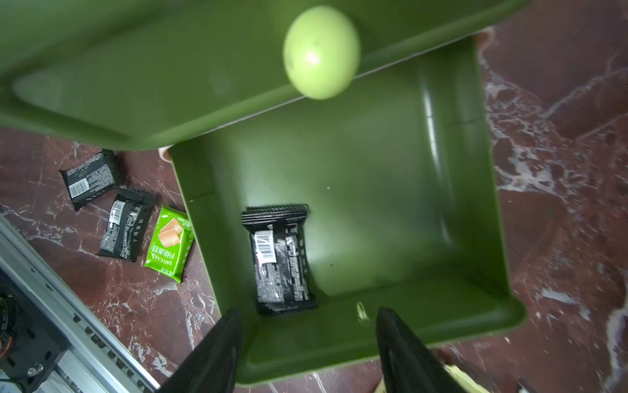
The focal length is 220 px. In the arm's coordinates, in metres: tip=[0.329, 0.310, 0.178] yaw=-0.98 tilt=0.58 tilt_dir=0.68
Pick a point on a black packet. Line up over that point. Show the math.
Black packet: pixel (273, 224)
Going straight down, the gripper lands at: (316, 269)
Offset right in the image ≈ -0.035 m
Offset up in the image ≈ 0.037 m
Image right, in the arm's axes = (cos(yaw), sin(yaw)) = (cos(-0.98), sin(-0.98)) = (0.557, -0.830)
Image up, in the arm's axes = (-sin(yaw), cos(yaw)) = (0.830, 0.557)
Move = offset right * image right + offset up * image up = -0.035 * (0.557, -0.830) + 0.037 * (0.830, 0.557) = (0.011, 0.050) m
Goal = tip + move = (0.329, 0.310) + (0.011, 0.050) = (0.340, 0.360) m
Distance to move = sqrt(0.011^2 + 0.050^2) = 0.051 m
Lined up before moving (within 0.02 m)? 0.051 >= 0.02, so no
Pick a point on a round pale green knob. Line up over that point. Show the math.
Round pale green knob: pixel (321, 44)
Going straight down, the gripper lands at: (316, 269)
Offset right in the image ≈ 0.005 m
Offset up in the image ≈ 0.085 m
Image right, in the arm's axes = (cos(yaw), sin(yaw)) = (cos(-0.98), sin(-0.98)) = (0.557, -0.830)
Image up, in the arm's axes = (-sin(yaw), cos(yaw)) = (0.830, 0.557)
Move = offset right * image right + offset up * image up = 0.005 * (0.557, -0.830) + 0.085 * (0.830, 0.557) = (0.073, 0.043) m
Goal = tip + move = (0.329, 0.310) + (0.073, 0.043) = (0.402, 0.353) m
Distance to move = sqrt(0.073^2 + 0.043^2) = 0.085 m
Lined up before moving (within 0.02 m)? 0.085 >= 0.02, so no
